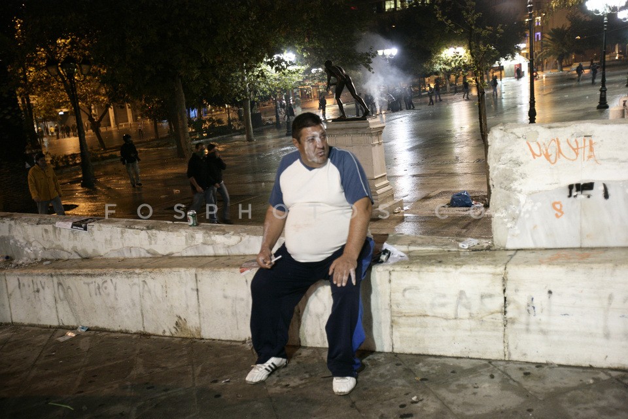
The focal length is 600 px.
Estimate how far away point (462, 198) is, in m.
10.117
